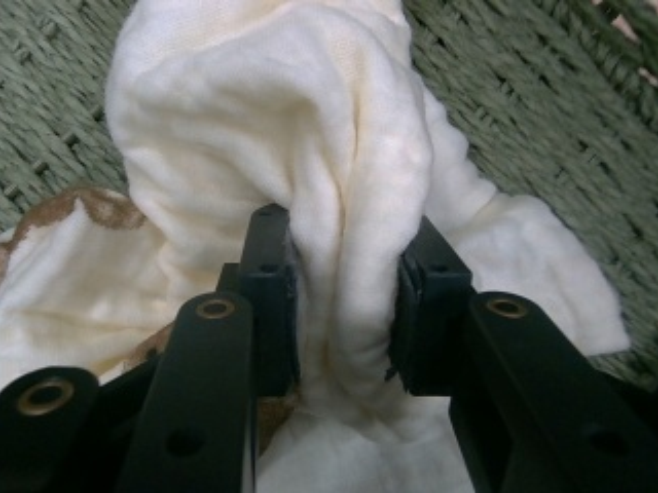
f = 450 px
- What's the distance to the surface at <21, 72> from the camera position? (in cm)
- about 11.9 cm
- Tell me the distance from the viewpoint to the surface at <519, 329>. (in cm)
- about 6.7 cm
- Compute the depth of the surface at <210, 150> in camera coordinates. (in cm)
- about 9.8 cm
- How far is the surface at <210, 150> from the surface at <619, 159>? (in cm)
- about 11.0 cm
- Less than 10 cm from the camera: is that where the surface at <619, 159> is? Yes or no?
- no
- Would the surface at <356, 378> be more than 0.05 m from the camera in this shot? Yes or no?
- yes
